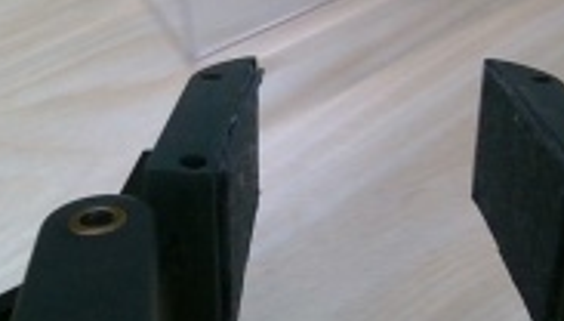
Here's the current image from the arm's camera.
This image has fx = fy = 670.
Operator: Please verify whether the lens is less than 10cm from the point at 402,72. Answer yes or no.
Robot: no
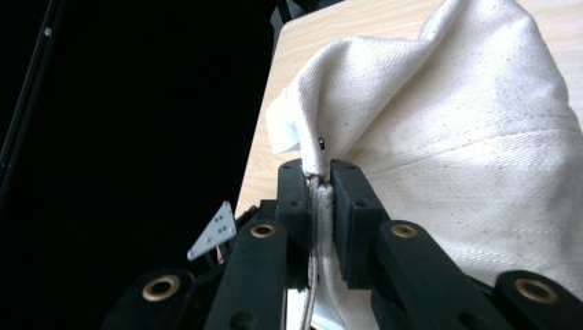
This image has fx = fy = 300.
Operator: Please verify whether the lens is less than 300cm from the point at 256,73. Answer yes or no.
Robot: yes
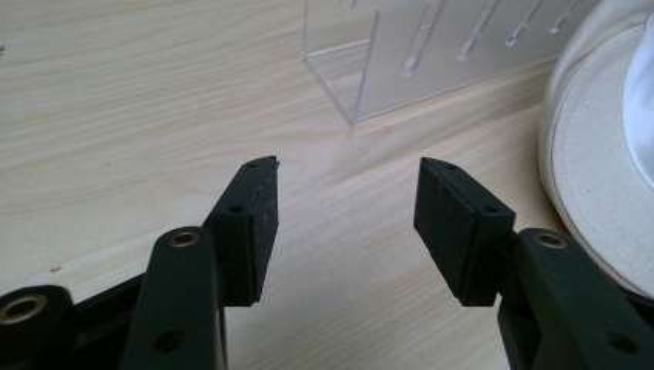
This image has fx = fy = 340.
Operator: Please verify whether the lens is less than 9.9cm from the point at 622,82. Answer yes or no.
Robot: no
